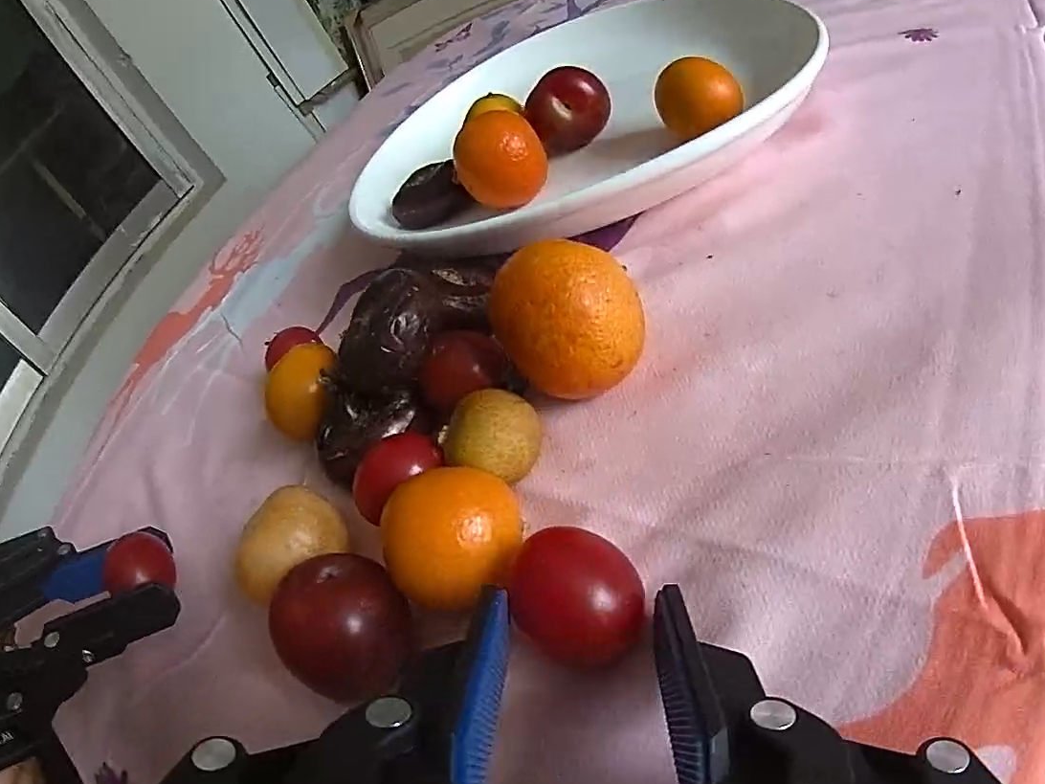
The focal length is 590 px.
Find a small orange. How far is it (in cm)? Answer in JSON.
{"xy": [455, 521], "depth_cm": 13.4}
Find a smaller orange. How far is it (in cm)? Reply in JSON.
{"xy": [700, 93], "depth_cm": 19.8}
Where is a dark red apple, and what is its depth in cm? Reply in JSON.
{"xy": [566, 110], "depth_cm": 23.6}
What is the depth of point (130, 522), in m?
0.26
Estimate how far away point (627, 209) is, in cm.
19.2
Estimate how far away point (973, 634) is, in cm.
9.7
